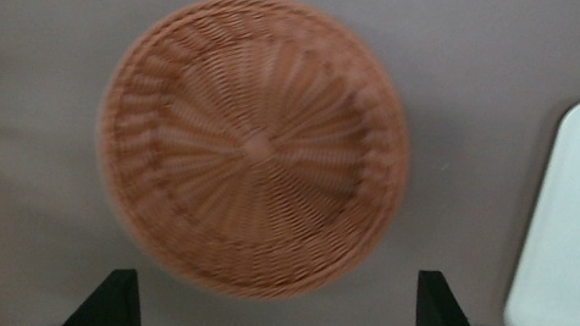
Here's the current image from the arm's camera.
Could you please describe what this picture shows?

A round, woven orange-brown basket sits empty on a grey surface, with two dark gripper tips at the bottom edge and part of a pale, rounded-cornered object at the right.

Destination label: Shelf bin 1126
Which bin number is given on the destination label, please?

Bin 1126

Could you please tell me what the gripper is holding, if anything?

Nothing

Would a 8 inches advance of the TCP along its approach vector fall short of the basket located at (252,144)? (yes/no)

Yes.

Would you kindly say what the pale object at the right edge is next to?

It is to the right of the round woven basket.

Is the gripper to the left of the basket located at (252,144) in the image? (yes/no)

No.

